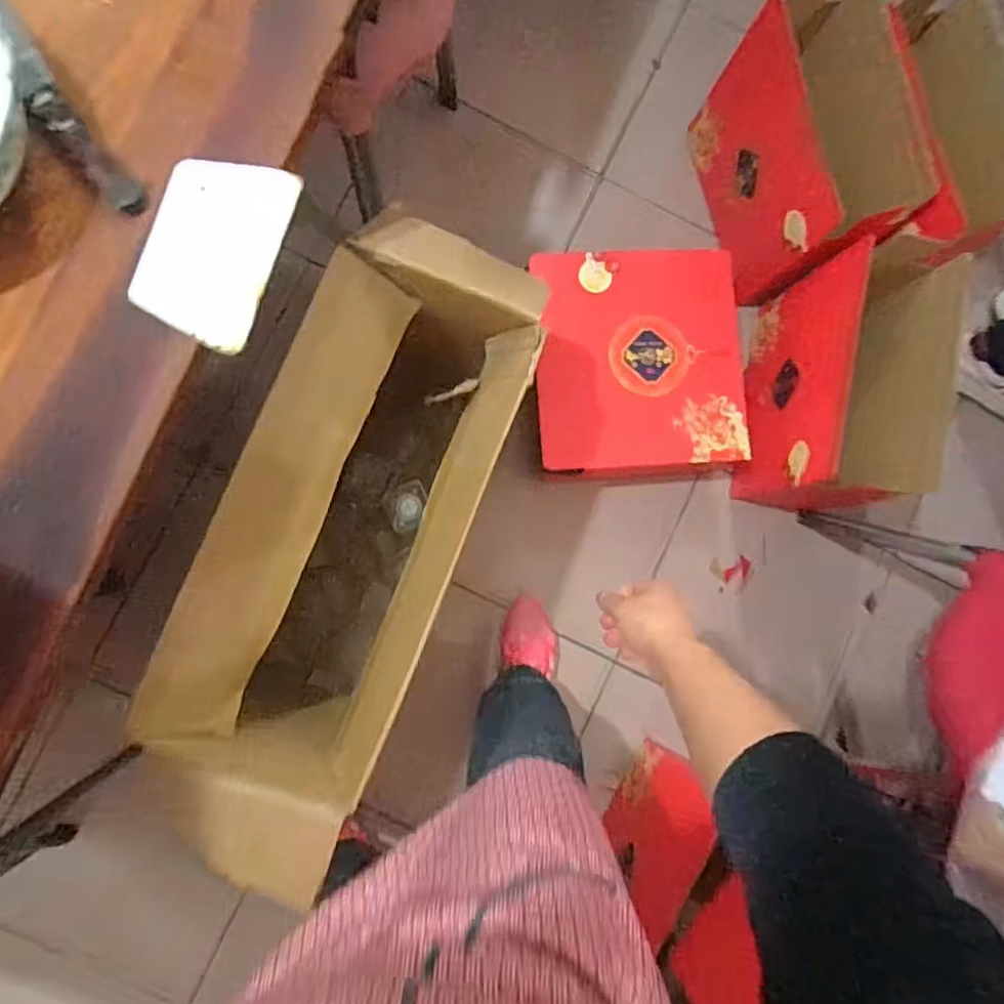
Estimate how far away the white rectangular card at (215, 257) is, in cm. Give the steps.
Opposite edges: (271, 167), (204, 348)
Actual size ≈ 15.4 cm
Apparent size = √((271 - 204)² + (348 - 167)²) = 193 px
Focal length ≈ 660 px
Distance = focal length × actual size / apparent size = 660 × 15.4 / 193 = 52.7 cm
